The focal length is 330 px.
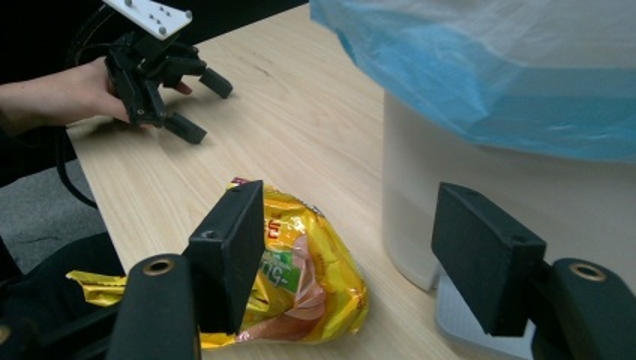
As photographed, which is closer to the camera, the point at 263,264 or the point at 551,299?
the point at 551,299

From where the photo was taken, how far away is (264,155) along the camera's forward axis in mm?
353

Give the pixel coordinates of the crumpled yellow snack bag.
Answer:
(300, 285)

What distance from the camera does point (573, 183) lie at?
0.378 ft

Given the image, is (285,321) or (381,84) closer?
(381,84)

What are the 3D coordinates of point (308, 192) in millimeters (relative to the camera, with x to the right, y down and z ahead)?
(-9, 12, 309)

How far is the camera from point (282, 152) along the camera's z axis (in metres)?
0.354

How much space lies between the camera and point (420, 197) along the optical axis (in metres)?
0.162

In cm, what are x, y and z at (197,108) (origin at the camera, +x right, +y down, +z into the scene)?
(-15.9, -9.4, 43.0)

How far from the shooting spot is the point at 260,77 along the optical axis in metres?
0.474

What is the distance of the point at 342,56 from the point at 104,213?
0.379m

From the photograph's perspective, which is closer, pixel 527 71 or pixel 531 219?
pixel 527 71

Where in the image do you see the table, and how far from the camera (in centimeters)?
(315, 128), 37.9 centimeters

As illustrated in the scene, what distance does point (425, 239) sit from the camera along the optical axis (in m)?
0.183

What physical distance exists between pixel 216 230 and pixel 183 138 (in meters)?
0.323

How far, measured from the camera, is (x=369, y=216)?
0.284 m

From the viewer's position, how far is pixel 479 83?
90mm

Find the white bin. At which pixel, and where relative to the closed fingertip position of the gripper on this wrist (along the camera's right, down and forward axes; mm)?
(524, 195), offset (73, 0, 16)

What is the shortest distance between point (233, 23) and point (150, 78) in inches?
22.02

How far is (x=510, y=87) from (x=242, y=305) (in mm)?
87
